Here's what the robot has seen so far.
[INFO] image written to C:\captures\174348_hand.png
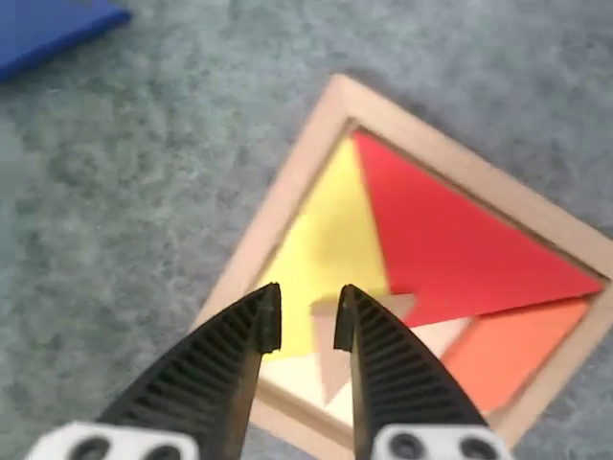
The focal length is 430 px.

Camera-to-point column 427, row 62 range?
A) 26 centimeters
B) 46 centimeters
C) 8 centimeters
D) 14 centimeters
D)
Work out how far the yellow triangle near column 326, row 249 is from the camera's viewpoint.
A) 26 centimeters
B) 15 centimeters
B)
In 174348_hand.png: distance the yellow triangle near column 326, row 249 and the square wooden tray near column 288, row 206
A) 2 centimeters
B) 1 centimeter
A)
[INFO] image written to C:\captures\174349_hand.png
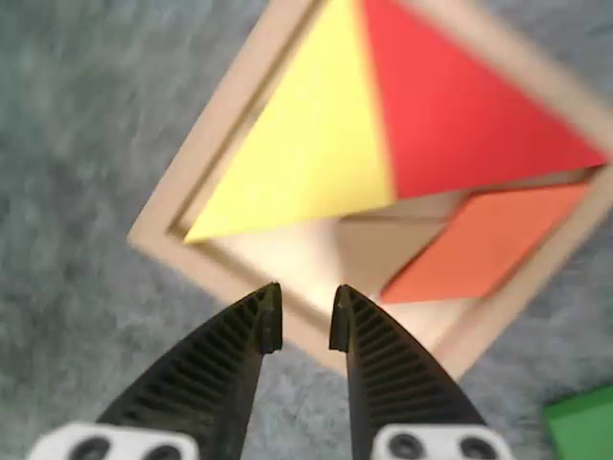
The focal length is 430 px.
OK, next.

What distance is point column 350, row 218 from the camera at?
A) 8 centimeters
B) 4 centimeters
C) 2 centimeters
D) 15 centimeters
D)
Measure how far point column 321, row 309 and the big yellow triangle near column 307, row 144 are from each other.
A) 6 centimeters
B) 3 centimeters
A)
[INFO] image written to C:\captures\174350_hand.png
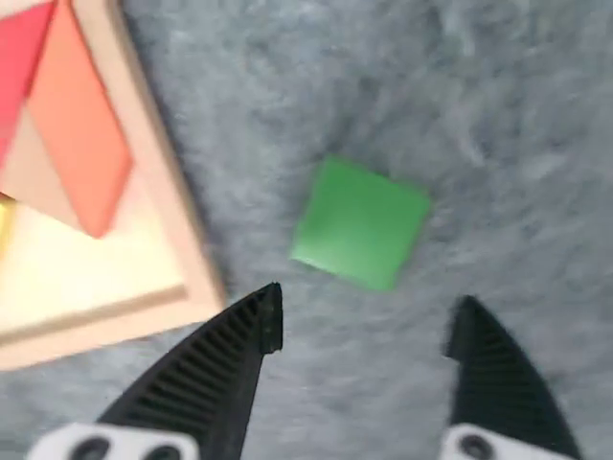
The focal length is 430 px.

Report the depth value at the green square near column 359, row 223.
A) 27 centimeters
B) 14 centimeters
B)
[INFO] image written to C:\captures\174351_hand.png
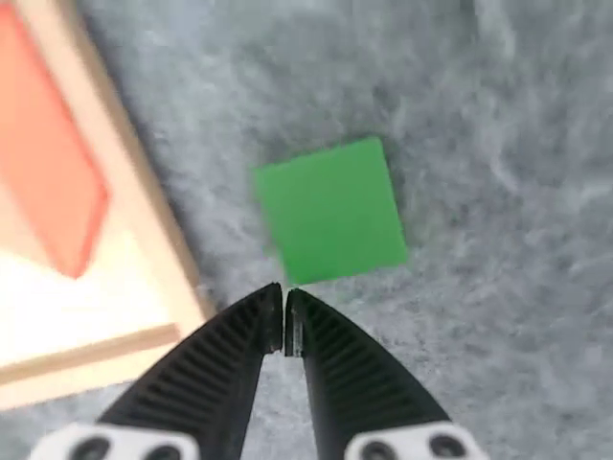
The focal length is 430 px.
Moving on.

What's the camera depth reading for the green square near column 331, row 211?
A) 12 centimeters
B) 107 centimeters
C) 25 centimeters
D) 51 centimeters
A)
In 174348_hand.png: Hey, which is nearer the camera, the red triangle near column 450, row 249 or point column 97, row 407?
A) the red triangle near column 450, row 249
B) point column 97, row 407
A)
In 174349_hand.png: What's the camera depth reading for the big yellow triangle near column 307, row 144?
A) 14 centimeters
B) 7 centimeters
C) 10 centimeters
A)
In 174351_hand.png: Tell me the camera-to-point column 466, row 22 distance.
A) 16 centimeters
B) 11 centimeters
B)
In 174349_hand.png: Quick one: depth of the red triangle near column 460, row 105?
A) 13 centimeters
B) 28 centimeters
A)
